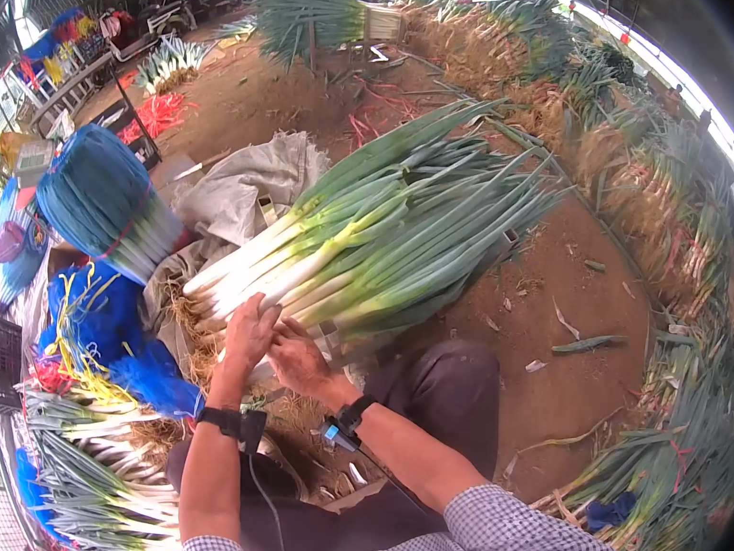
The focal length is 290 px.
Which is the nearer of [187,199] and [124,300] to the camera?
[124,300]

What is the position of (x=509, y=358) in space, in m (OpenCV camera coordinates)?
(0.482, 0.271, 0.873)

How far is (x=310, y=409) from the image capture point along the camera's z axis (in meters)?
0.77

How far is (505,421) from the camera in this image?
2.561 ft

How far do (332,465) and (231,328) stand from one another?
52.9cm

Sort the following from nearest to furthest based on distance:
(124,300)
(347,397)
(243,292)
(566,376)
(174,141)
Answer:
(347,397) < (243,292) < (124,300) < (566,376) < (174,141)

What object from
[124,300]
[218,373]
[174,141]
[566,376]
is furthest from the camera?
[174,141]

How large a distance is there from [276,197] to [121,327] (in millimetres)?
691

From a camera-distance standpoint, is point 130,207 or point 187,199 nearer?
point 130,207

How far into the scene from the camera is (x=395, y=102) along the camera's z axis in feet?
4.62

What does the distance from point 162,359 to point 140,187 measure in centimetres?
53.2

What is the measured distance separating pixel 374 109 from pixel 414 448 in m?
1.48

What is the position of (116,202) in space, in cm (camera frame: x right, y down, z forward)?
(-61.8, -19.2, 51.8)

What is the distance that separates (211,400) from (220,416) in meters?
0.04

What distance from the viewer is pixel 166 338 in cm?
73.6

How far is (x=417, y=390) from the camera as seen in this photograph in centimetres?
44.9

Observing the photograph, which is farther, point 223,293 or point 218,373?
point 223,293

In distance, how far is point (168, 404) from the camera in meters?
0.65

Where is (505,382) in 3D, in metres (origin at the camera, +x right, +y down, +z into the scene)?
(0.456, 0.343, 0.838)

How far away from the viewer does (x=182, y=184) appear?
3.053 feet

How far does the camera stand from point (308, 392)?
42.1cm

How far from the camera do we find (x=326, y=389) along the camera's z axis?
42.4cm

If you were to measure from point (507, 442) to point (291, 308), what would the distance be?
2.581ft
